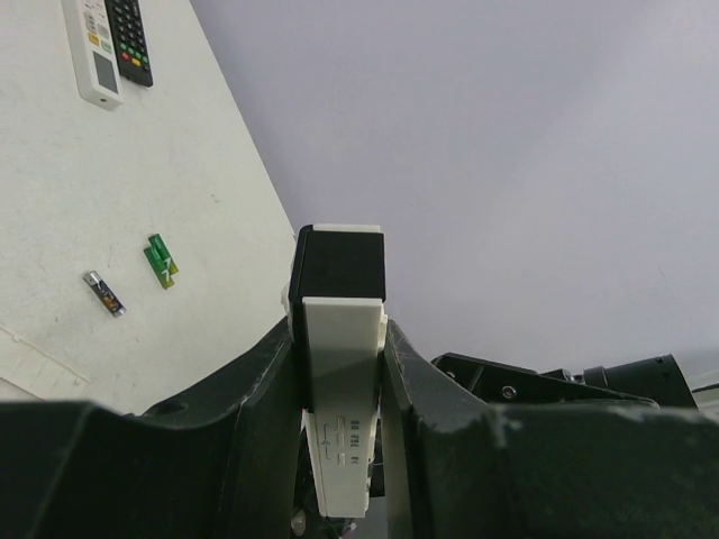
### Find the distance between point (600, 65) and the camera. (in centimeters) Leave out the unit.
62.0

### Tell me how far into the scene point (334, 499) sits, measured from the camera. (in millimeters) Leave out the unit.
186

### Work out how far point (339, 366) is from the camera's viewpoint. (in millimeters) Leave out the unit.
116

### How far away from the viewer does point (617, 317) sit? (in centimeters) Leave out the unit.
75.3

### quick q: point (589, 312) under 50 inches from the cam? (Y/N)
Y

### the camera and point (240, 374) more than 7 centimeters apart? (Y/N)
Y

